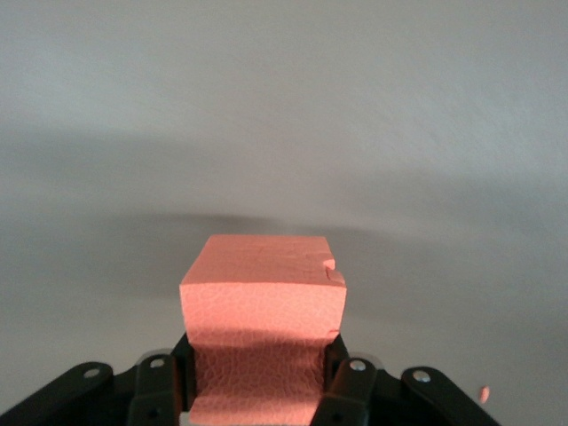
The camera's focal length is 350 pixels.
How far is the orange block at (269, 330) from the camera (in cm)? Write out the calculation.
Physical size ~ 5.8 cm
Opposite edges: (186, 330), (338, 330)
Apparent size = 338 - 186 = 152 px
Distance = focal length * physical size / apparent size = 350 * 5.8 / 152 = 13.4 cm
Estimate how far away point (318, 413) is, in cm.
8.6
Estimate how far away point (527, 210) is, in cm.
25.7
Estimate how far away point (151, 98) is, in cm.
23.9
